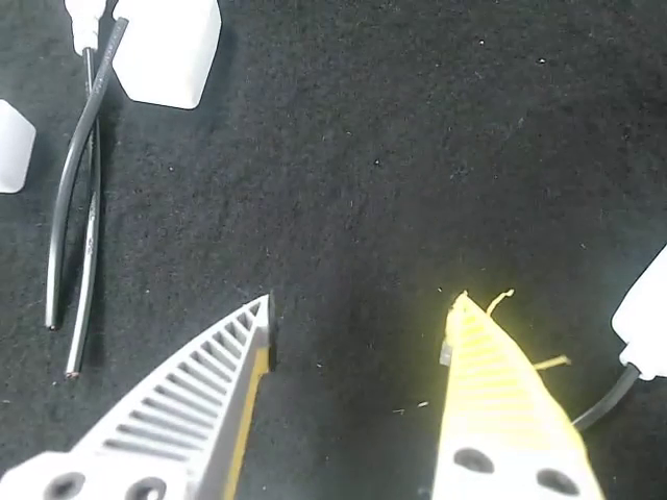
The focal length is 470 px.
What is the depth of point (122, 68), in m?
0.192
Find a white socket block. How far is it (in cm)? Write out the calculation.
Position in the image: (168, 47)
Endpoints: (116, 54), (214, 54)
Apparent size = 214 - 116 = 98 px
Actual size ~ 3.9 cm
Distance = focal length * actual size / apparent size = 470 * 3.9 / 98 = 18.7 cm
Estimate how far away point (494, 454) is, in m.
0.076
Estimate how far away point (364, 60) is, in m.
0.218
